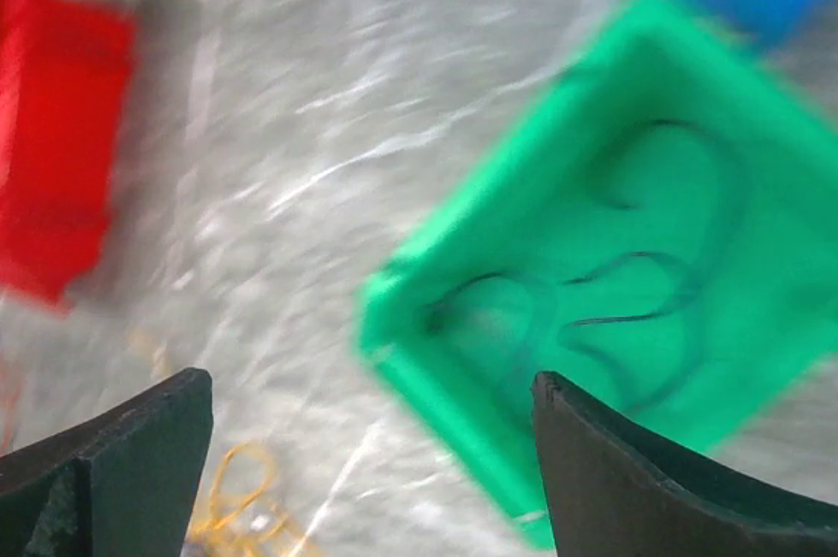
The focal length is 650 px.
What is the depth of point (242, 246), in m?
0.352
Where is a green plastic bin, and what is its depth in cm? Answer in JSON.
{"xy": [675, 240], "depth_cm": 27.1}
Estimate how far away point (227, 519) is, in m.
0.366
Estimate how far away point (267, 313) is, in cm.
34.9
